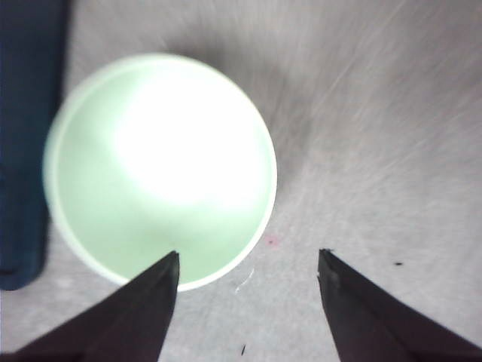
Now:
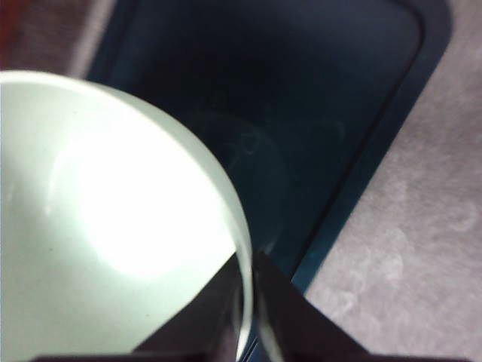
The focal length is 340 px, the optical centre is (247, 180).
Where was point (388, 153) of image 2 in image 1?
[67, 44]
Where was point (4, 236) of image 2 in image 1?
out of view
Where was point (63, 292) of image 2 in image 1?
out of view
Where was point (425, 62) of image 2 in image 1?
out of view
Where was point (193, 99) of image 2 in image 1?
out of view
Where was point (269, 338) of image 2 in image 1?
on the gripper
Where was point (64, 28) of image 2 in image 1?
out of view
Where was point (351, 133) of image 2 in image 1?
[39, 39]
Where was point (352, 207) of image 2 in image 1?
[56, 83]
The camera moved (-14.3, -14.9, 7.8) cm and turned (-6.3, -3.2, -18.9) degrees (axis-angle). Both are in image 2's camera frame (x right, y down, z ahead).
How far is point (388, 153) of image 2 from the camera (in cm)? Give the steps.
Same point in image 1: (67, 44)
Lens distortion: small
With the camera's turn undone = (67, 44) rotated by (6.3, 3.2, 18.9) degrees = (142, -48)
Shift in x = 142 - 388 = -246 px
Pixels from centre = 142 - 247 = -105 px
Depth = (focal length × move right - pixels from centre × move ahead) / shift = (340 × (-14.3) - (-105) × 7.8) / (-246) = (-4862 - (-819)) / (-246) = -4043 / (-246) = 16.4 cm
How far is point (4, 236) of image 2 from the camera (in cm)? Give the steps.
Same point in image 1: out of view, so can't triangulate
Depth ≈ 14.7 cm
